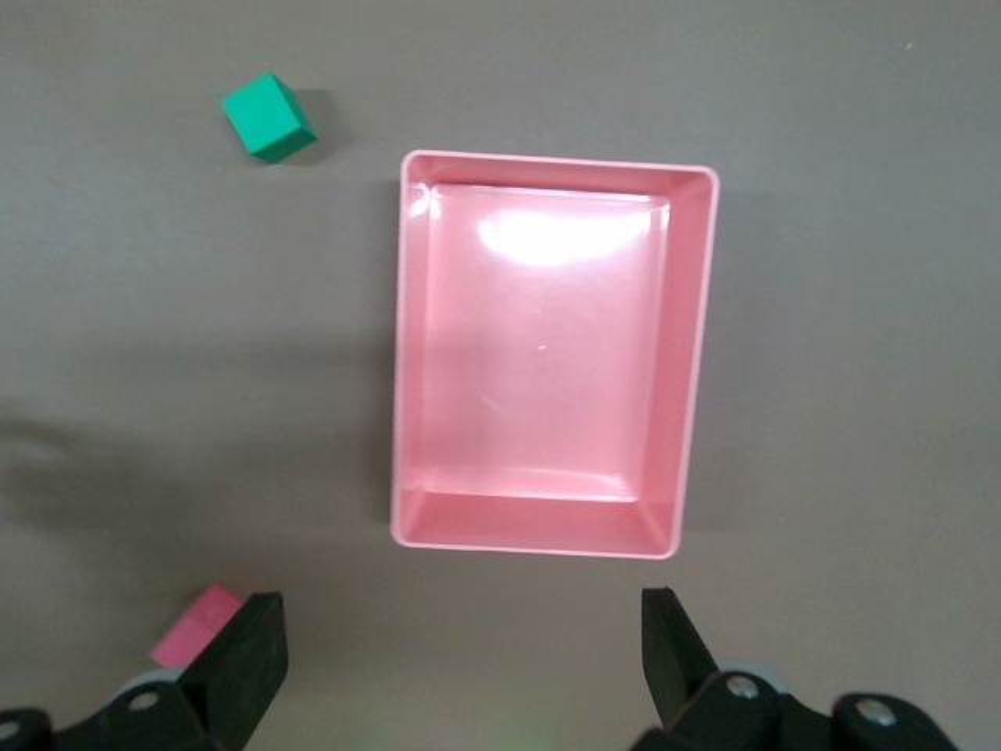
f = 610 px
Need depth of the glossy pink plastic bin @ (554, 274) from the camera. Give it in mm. 566 mm
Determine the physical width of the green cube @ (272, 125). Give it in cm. 6 cm
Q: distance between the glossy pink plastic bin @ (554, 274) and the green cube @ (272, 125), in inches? 11 in
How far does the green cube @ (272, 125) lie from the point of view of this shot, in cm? 50 cm
